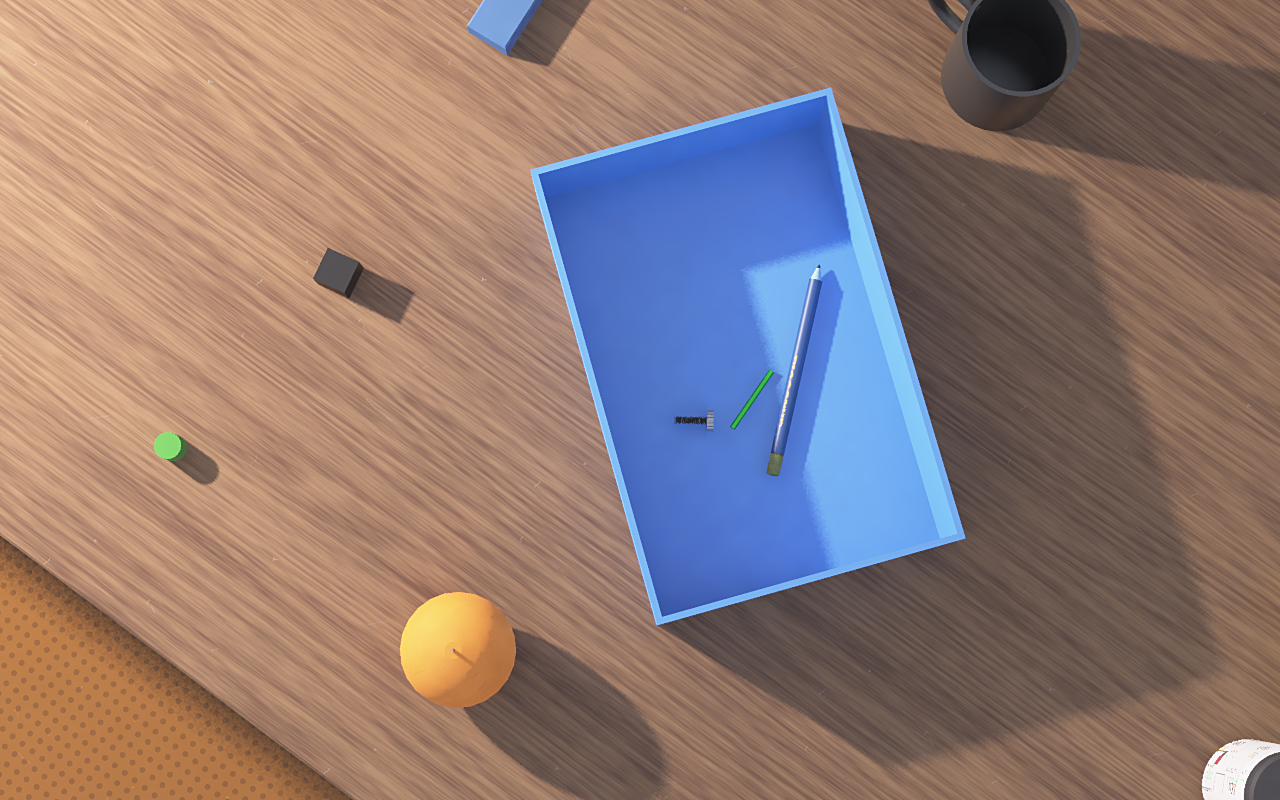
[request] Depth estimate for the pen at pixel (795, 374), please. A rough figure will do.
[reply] about 1.3 meters
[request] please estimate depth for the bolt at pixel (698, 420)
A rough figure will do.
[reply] about 1.3 meters
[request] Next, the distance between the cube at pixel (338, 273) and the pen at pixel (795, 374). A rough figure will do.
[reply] about 0.3 meters
